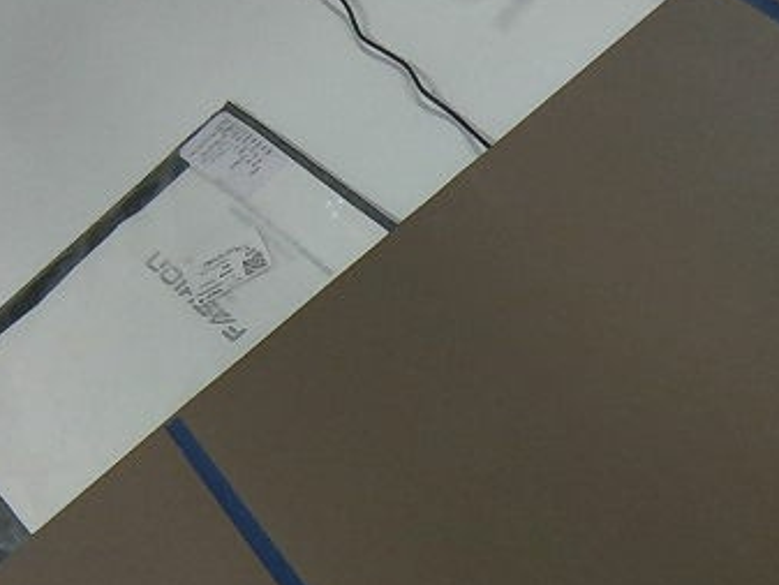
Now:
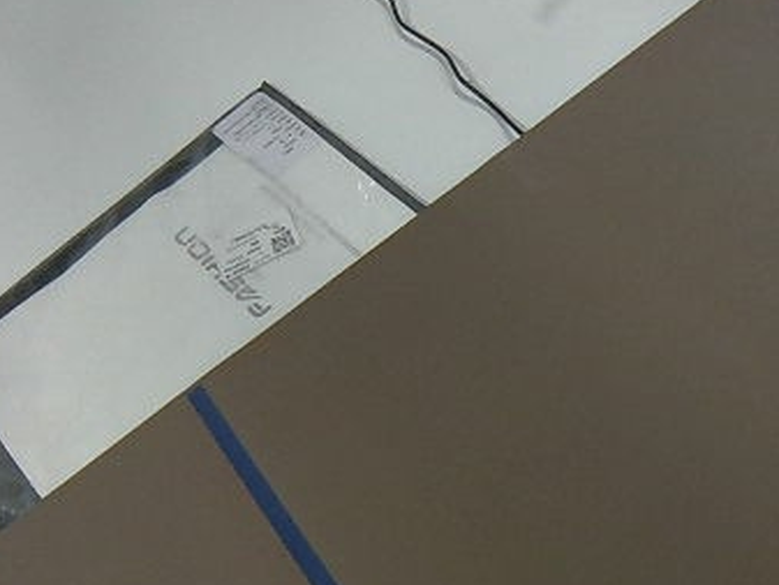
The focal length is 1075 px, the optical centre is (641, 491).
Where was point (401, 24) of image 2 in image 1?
[361, 37]
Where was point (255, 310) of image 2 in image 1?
[230, 335]
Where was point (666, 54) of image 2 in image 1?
[626, 64]
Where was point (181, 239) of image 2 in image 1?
[153, 265]
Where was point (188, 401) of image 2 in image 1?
[168, 432]
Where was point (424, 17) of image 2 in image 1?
[384, 29]
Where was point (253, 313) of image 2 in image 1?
[228, 337]
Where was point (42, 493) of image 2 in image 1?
[31, 529]
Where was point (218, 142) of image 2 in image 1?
[185, 164]
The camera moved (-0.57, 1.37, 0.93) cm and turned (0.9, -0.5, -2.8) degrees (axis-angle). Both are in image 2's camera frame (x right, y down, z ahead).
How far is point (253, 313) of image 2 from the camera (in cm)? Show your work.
In image 1: (228, 337)
Lens distortion: small
Without the rotation = (228, 337) rotated by (-0.9, 0.5, 2.8) degrees = (247, 335)
Shift in y = 335 - 313 = 22 px
Pixels from centre = 335 - 491 = -156 px
Depth = (focal length * move down - pixels from centre * move ahead) / shift = (1075 * 1.37 - (-156) * 0.93) / 22 = (1472.75 - (-145.08)) / 22 = 1617.83 / 22 = 73.5 cm
